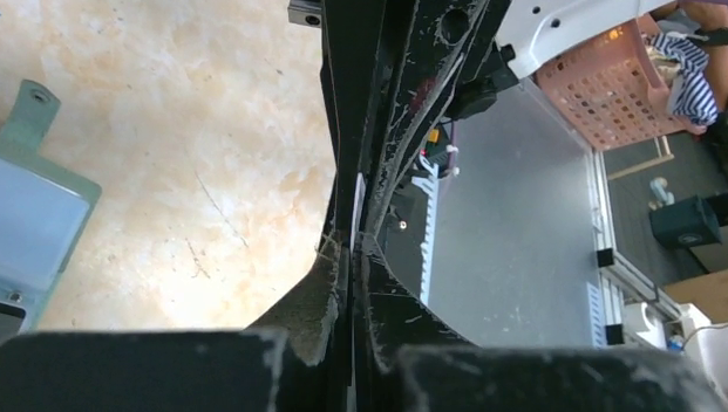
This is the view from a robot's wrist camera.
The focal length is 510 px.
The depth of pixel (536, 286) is 26in.
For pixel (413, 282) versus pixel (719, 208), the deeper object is pixel (719, 208).
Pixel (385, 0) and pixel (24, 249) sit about 10in from each other.
